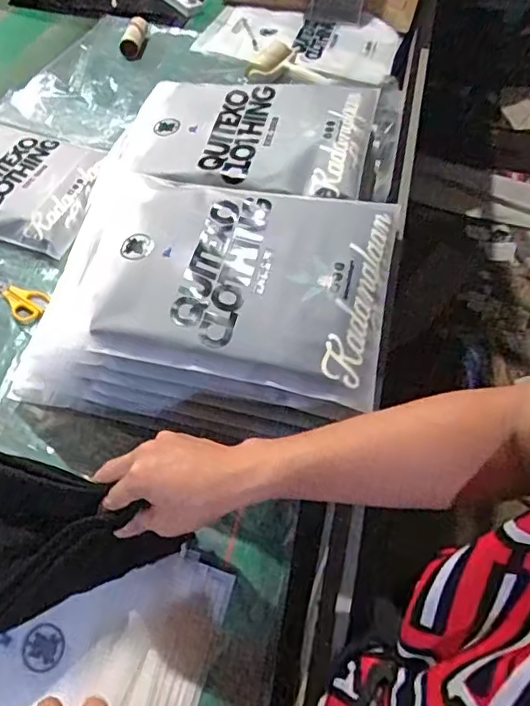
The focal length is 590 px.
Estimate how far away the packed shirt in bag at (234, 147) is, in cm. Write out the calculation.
Edges: (128, 128), (368, 147)
Real size ≈ 30.9 cm
Size in the image = √((368 − 128)² + (147 − 128)²) = 241 px
Depth = focal length × real size / size in the image = 590 × 30.9 / 241 = 75.6 cm
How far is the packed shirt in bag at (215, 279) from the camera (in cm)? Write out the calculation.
Edges: (73, 248), (386, 290)
Real size ≈ 32.7 cm
Size in the image = √((386 − 73)² + (290 − 248)²) = 316 px
Depth = focal length × real size / size in the image = 590 × 32.7 / 316 = 61.1 cm
